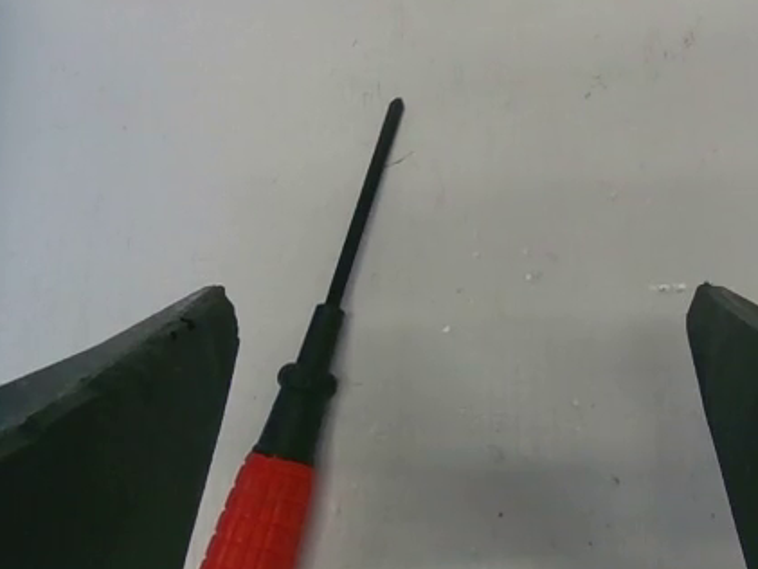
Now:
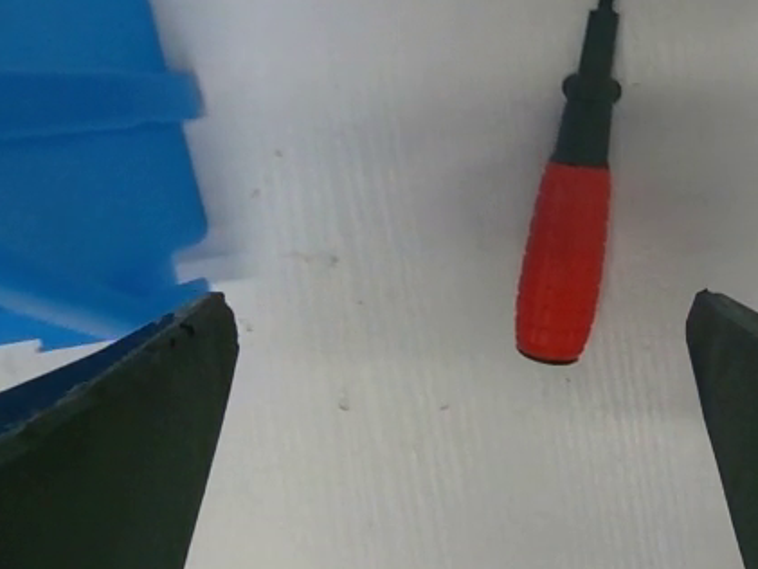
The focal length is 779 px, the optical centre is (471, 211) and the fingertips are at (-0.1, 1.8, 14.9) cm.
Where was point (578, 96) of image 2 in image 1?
[291, 384]
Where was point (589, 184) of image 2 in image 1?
[288, 478]
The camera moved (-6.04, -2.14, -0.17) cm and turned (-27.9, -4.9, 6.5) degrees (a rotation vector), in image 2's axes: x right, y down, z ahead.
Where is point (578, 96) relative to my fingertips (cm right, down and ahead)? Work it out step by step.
In image 1: (291, 384)
Lens distortion: small
Corrected for the turn = (291, 384) rotated by (27.9, 4.9, -6.5) degrees = (359, 13)
Parallax in x = 359 - 578 = -219 px
Pixels from centre = 359 - 471 = -112 px
Depth = (focal length · move right - pixels from centre · move ahead) / parallax = (779 · (-6.04) - (-112) · (-0.17)) / (-219) = (-4705.16 - 19.04) / (-219) = -4724.2 / (-219) = 21.6 cm
Right of the camera = (x - centre x) · depth / focal length = (578 - 471) · 21.6 / 779 = 3.0 cm
Down from the camera = (y - centre y) · depth / focal length = (96 - 211) · 21.6 / 779 = -3.2 cm
From the fingertips = (right, down, depth) - fingertips = (3.0, -3.2, 21.6) - (-0.1, 1.8, 14.9) = (3.1, -5.0, 6.7) cm
If I closed now, would that point be between the fingertips? no
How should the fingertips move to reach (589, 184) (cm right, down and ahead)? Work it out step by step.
In image 1: (288, 478)
Lens distortion: small
Corrected for the turn = (288, 478) rotated by (27.9, 4.9, -6.5) degrees = (373, 102)
Parallax in x = 373 - 589 = -216 px
Pixels from centre = 373 - 471 = -98 px
Depth = (focal length · move right - pixels from centre · move ahead) / parallax = (779 · (-6.04) - (-98) · (-0.17)) / (-216) = (-4705.16 - 16.66) / (-216) = -4721.82 / (-216) = 21.9 cm
Right of the camera = (x - centre x) · depth / focal length = (589 - 471) · 21.9 / 779 = 3.3 cm
Down from the camera = (y - centre y) · depth / focal length = (184 - 211) · 21.9 / 779 = -0.8 cm
From the fingertips = (right, down, depth) - fingertips = (3.3, -0.8, 21.9) - (-0.1, 1.8, 14.9) = (3.4, -2.6, 7.0) cm
If I closed now, would that point be between the fingertips? no
